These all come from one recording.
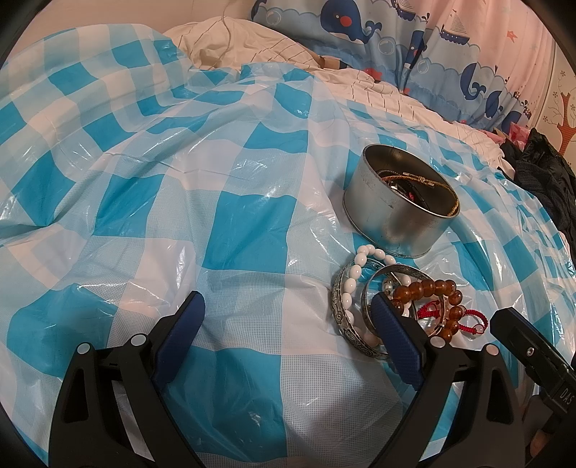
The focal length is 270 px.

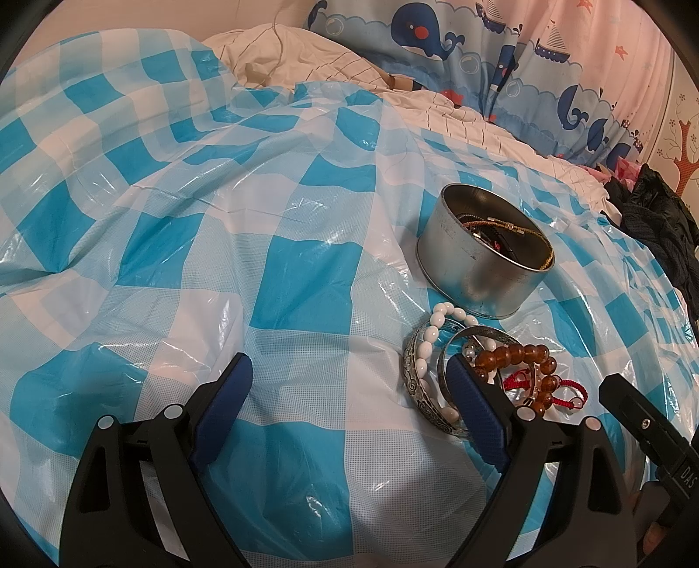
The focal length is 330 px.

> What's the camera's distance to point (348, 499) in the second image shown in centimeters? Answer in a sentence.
I'd say 6.3 cm.
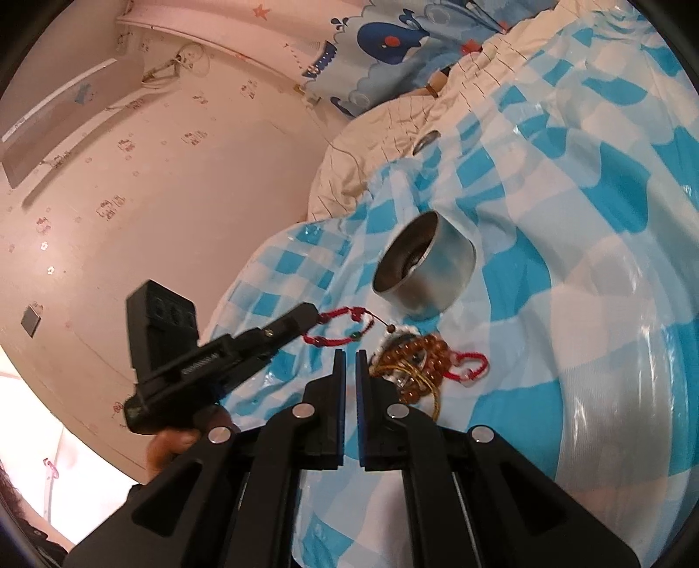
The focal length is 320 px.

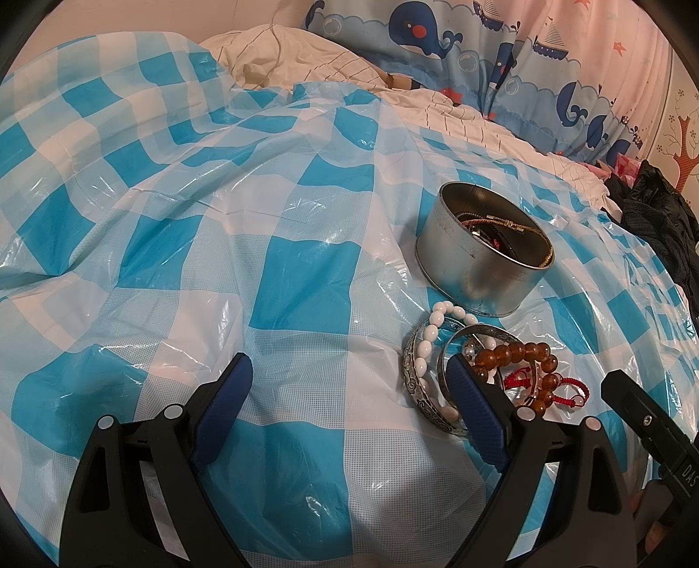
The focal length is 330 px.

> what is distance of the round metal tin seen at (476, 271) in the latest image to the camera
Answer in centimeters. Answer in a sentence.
It's roughly 14.9 cm from the lens.
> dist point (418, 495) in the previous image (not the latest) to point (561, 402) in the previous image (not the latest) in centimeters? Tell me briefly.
Just about 10.4 cm.
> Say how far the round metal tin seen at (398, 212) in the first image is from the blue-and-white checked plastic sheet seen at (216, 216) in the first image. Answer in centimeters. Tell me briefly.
9.9 cm or so.
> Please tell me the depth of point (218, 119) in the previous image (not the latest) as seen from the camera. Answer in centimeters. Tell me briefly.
Roughly 104.5 cm.
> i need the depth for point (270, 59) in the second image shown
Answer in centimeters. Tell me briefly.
Depth: 38.2 cm.
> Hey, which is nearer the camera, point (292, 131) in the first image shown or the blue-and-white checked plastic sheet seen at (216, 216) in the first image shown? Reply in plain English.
The blue-and-white checked plastic sheet seen at (216, 216) in the first image shown, it seems.
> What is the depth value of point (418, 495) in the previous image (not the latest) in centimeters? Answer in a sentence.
It's 4.0 cm away.
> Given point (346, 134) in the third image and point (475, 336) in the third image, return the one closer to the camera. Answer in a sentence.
Point (475, 336) in the third image is closer.
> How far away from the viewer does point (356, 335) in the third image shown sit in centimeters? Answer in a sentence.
I'd say 33.0 cm.
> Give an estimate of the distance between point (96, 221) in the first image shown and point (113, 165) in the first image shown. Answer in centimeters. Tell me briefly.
Close to 3.5 cm.
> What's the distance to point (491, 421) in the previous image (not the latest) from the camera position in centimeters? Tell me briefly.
12.2 cm, roughly.
